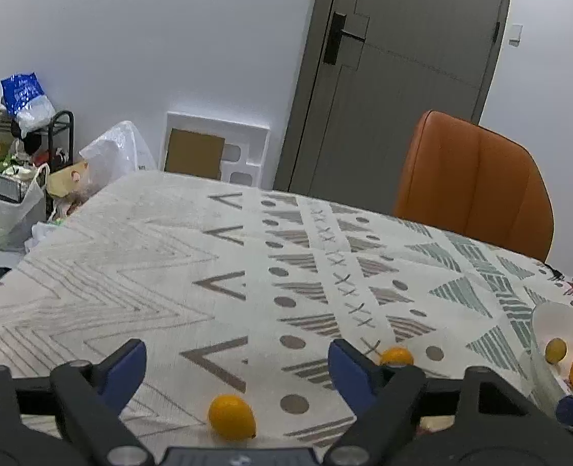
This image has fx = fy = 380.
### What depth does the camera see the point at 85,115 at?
154.2 centimeters

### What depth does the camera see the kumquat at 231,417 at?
18.2 centimeters

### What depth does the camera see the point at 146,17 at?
137.0 centimeters

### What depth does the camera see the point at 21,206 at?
125.7 centimeters

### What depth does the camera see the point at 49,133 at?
136.7 centimeters

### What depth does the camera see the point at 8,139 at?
145.7 centimeters

